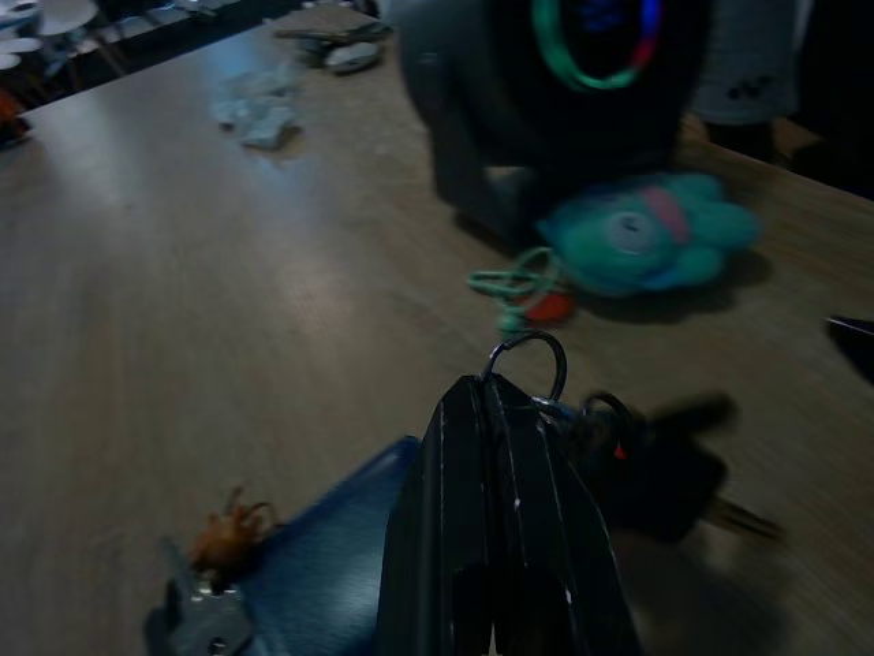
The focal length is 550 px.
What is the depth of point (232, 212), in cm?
42.6
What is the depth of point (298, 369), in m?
0.286
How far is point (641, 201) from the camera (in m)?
0.257
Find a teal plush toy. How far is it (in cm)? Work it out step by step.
Position in the image: (650, 233)
Endpoints: (554, 248), (753, 218)
Apparent size = √((753 − 554)² + (248 − 218)²) = 201 px
Actual size ≈ 9.4 cm
Distance from the camera = focal length × actual size ÷ apparent size = 550 × 9.4 ÷ 201 = 25.7 cm
